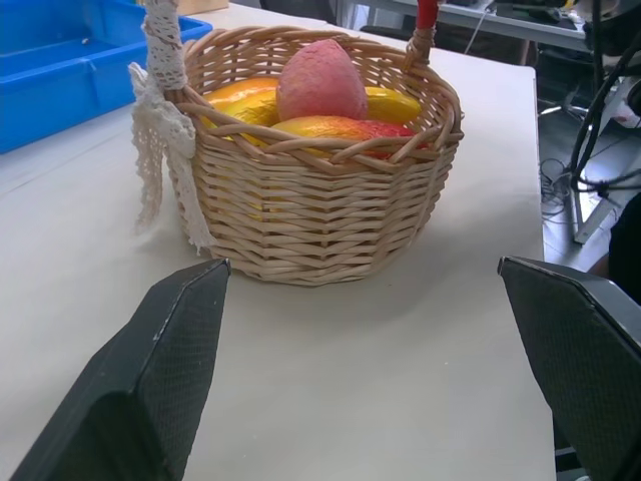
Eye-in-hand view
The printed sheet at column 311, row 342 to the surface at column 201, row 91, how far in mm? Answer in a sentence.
There isn't a printed sheet in this view.
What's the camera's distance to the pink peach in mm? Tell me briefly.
251 mm from the camera.
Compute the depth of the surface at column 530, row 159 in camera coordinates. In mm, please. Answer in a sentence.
Its depth is about 426 mm.
